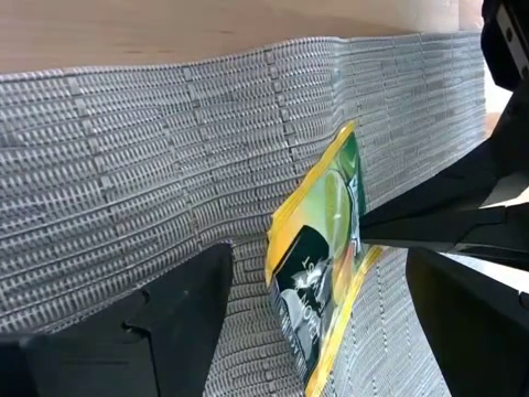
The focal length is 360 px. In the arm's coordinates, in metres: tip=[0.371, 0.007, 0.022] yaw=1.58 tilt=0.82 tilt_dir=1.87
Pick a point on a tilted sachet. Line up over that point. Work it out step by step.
Tilted sachet: at (316, 265)
Where the gripper would land: (304, 257)
Error right in the picture ≈ 0.007 m
Error up in the picture ≈ -0.004 m
Picture right, in the arm's axes = (cos(yaw), sin(yaw)) = (cos(1.58), sin(1.58)) = (-0.009, 1.000)
Picture up, in the arm's axes = (-sin(yaw), cos(yaw)) = (-1.000, -0.009)
Move = error right × picture right + error up × picture up = 0.007 × (-0.009, 1.000) + (-0.004) × (-1.000, -0.009) = (0.004, 0.007) m
Goal = tip + move = (0.371, 0.007) + (0.004, 0.007) = (0.375, 0.014) m
Length of the move = √(0.004² + 0.007²) = 0.008 m
Lined up to begin with (within 0.02 m)? 0.008 < 0.02, so yes
